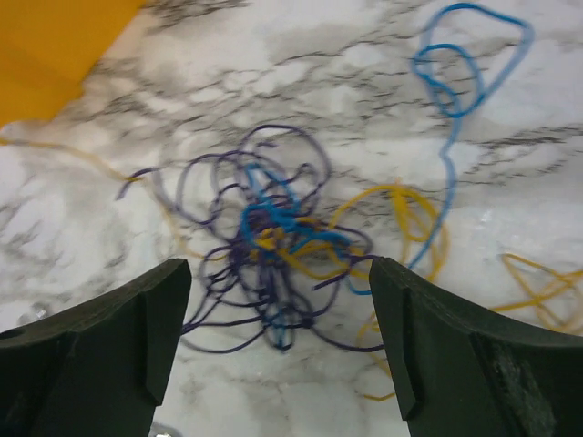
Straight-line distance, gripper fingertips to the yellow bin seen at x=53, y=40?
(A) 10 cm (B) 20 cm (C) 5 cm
B
